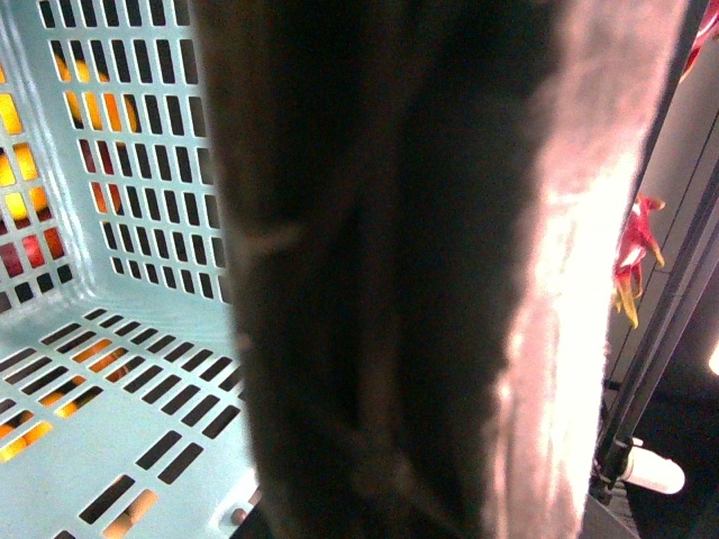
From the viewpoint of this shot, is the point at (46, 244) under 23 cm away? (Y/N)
N
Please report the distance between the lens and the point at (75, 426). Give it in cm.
Approximately 23 cm.
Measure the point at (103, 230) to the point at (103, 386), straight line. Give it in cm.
Around 11 cm.
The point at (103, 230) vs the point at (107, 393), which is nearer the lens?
The nearer one is the point at (107, 393).
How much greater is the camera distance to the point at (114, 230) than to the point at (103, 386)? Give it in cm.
Around 5 cm, I think.
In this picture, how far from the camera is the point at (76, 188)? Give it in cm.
The camera is 30 cm from the point at (76, 188).
